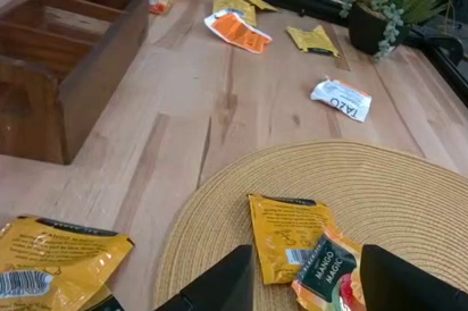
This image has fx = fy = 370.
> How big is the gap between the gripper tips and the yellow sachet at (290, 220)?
~14.3 cm
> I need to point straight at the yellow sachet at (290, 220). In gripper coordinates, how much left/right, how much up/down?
left: 0.4 cm, then down: 4.5 cm
